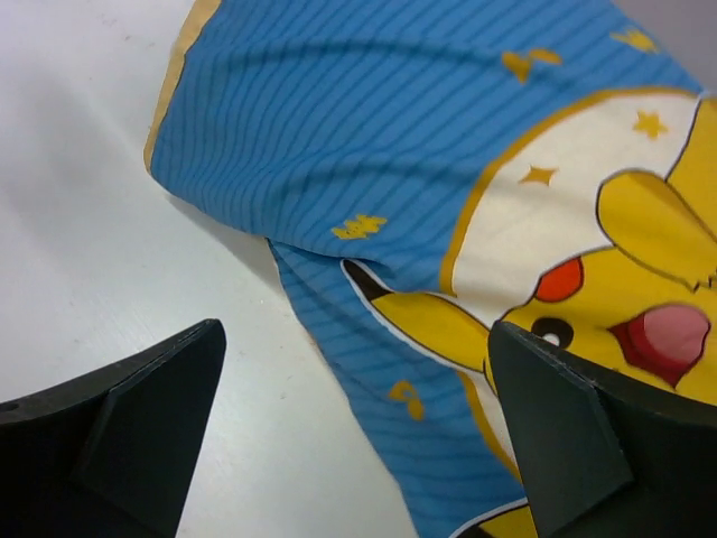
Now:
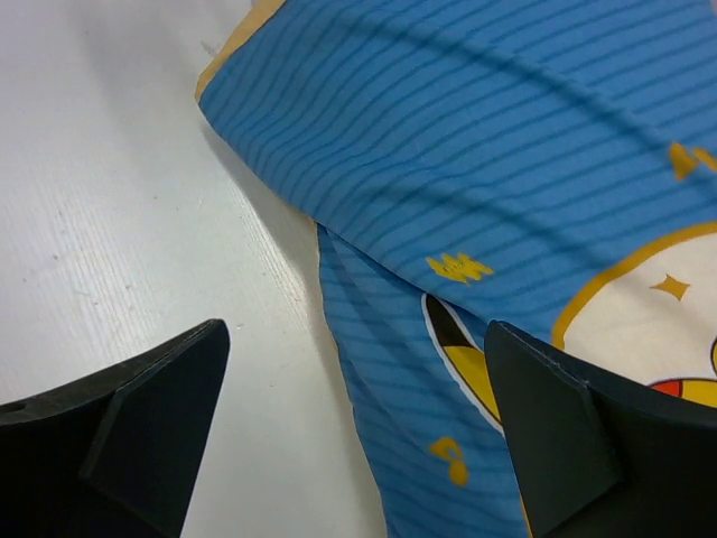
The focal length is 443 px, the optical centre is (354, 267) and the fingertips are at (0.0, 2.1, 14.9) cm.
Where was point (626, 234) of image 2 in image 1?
[487, 145]
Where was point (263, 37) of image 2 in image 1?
[176, 101]
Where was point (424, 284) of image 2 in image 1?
[330, 250]
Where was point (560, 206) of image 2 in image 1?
[423, 143]
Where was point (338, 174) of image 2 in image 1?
[253, 187]
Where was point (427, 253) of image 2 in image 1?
[332, 225]
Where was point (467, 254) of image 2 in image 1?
[364, 214]
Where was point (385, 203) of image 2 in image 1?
[294, 197]
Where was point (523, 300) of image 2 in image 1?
[417, 235]
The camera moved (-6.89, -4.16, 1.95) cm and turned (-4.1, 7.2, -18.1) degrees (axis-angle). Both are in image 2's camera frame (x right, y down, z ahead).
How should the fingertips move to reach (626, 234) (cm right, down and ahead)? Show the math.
In image 1: (487, 145)
Lens distortion: small
With the camera's turn undone = (487, 145) rotated by (4.1, -7.2, 18.1) degrees = (466, 154)
Disparity in x = 466 - 626 = -160 px
Pixels from centre = 466 - 354 = 112 px
Depth = (focal length × move right - pixels from centre × move ahead) / disparity = (443 × (-6.89) - 112 × 1.95) / (-160) = (-3052.27 - 218.4) / (-160) = -3270.67 / (-160) = 20.4 cm
Right of the camera ≈ 12.7 cm
Down from the camera ≈ -1.5 cm
From the fingertips = (right, down, depth) - fingertips = (12.7, -1.5, 20.4) - (0.0, 2.1, 14.9) = (12.7, -3.6, 5.5) cm
Between the fingers? no
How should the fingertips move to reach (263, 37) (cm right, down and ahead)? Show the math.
In image 1: (176, 101)
Lens distortion: small
With the camera's turn undone = (176, 101) rotated by (4.1, -7.2, 18.1) degrees = (174, -7)
Disparity in x = 174 - 263 = -89 px
Pixels from centre = 174 - 354 = -180 px
Depth = (focal length × move right - pixels from centre × move ahead) / disparity = (443 × (-6.89) - (-180) × 1.95) / (-89) = (-3052.27 - (-351)) / (-89) = -2701.27 / (-89) = 30.4 cm
Right of the camera ≈ -6.3 cm
Down from the camera ≈ -16.0 cm
From the fingertips = (right, down, depth) - fingertips = (-6.3, -16.0, 30.4) - (0.0, 2.1, 14.9) = (-6.3, -18.1, 15.5) cm
Between the fingers? no
